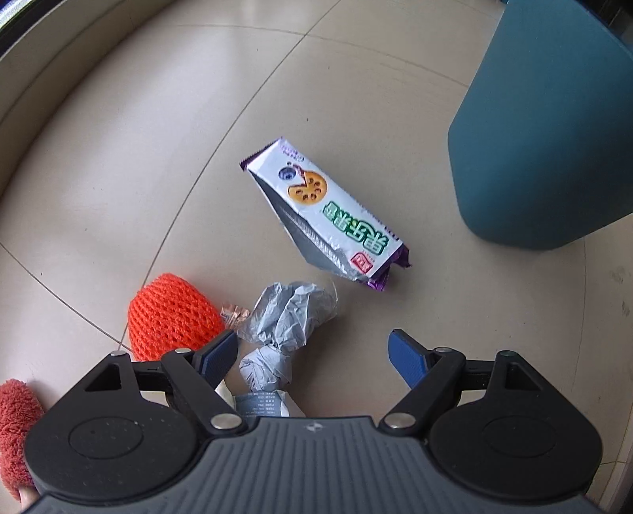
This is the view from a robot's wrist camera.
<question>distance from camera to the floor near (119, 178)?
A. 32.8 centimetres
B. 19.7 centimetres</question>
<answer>A</answer>
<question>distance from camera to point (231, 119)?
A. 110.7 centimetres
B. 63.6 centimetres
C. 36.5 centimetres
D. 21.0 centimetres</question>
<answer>C</answer>
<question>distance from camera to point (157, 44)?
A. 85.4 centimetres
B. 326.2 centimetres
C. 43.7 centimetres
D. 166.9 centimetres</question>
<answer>C</answer>
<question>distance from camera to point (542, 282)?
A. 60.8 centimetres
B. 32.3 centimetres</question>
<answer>B</answer>
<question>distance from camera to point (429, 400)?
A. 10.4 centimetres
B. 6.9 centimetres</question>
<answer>B</answer>
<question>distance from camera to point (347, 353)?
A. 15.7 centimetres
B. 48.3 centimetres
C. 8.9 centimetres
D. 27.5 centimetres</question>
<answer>D</answer>
